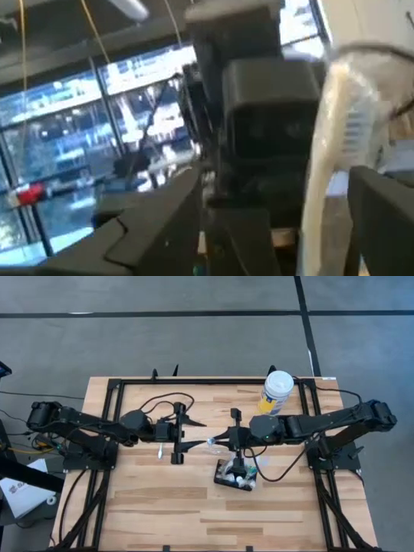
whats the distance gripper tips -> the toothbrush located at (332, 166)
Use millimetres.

25 mm

